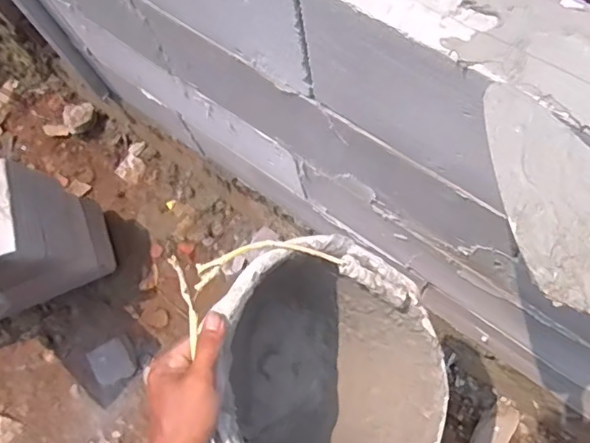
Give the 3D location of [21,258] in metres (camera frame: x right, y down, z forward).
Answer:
(-0.540, 0.069, 1.114)

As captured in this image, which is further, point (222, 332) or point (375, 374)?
point (375, 374)

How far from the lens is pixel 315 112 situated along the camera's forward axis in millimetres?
633

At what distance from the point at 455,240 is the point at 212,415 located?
15.45 inches

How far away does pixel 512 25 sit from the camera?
1.242 ft

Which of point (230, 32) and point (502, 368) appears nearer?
point (230, 32)

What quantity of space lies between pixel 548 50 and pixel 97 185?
1369mm

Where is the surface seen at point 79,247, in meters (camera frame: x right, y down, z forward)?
(-0.472, 0.052, 1.226)

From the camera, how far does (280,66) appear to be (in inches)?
23.36

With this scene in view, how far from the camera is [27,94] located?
1.64 meters

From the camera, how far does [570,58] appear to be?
1.185 feet

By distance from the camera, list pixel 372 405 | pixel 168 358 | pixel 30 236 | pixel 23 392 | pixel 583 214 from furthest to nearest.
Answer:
pixel 23 392 → pixel 30 236 → pixel 372 405 → pixel 168 358 → pixel 583 214

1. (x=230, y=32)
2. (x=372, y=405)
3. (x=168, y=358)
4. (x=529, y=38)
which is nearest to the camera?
(x=529, y=38)

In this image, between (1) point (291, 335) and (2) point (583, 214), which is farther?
(1) point (291, 335)

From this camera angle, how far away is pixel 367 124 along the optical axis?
0.56 meters

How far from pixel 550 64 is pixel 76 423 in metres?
1.38

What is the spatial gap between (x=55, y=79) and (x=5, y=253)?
72.5cm

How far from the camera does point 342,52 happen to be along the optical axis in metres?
0.48

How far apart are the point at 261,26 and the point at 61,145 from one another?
1.21m

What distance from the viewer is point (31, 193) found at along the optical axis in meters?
1.14

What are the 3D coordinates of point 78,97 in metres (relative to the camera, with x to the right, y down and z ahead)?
(-0.642, -0.376, 1.612)

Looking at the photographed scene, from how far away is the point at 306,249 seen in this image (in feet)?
1.73

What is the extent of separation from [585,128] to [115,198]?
1.36 meters
